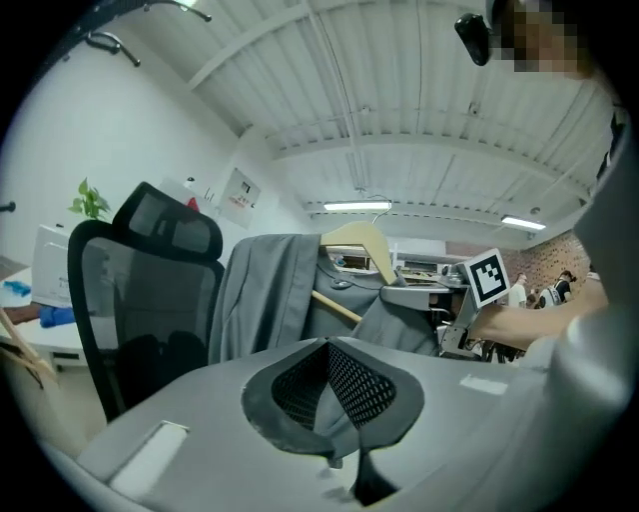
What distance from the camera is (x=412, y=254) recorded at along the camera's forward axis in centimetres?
237.5

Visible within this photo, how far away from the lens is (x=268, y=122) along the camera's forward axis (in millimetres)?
1461

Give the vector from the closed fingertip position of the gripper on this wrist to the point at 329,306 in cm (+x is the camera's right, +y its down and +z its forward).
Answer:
(0.3, 2.2, 11.9)

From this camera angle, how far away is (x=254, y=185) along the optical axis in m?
1.699

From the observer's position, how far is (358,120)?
132.5cm

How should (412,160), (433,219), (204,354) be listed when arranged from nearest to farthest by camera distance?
(204,354)
(412,160)
(433,219)

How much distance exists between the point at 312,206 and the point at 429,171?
2408 mm

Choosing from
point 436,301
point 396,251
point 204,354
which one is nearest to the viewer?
point 436,301

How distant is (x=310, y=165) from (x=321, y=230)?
170.5 cm

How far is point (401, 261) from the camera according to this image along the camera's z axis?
2854 millimetres

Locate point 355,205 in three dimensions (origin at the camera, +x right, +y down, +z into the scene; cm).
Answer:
(55.0, -88.2, 239.7)

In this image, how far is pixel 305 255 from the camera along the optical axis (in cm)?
24.9

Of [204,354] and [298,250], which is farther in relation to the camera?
[204,354]

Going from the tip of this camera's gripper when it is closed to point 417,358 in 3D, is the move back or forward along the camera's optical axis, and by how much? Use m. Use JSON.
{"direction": "back", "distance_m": 0.046}

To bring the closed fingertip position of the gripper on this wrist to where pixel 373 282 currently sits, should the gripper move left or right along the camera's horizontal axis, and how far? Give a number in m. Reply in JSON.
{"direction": "right", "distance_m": 0.081}

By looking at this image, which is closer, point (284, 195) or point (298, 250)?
point (298, 250)

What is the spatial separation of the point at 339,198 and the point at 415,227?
179.1cm

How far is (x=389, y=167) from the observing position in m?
1.928

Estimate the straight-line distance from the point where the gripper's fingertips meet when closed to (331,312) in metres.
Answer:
0.126

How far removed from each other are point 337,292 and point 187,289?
1.594 feet

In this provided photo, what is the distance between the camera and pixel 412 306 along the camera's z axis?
0.644 feet

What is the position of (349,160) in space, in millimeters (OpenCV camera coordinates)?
(397, -1438, 1966)

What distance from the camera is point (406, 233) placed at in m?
3.064

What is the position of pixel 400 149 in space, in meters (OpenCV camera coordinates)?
(0.916, -1.282, 1.428)

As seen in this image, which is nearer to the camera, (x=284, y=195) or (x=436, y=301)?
(x=436, y=301)

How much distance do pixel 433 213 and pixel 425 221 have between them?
0.424m

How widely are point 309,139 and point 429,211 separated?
2526 millimetres
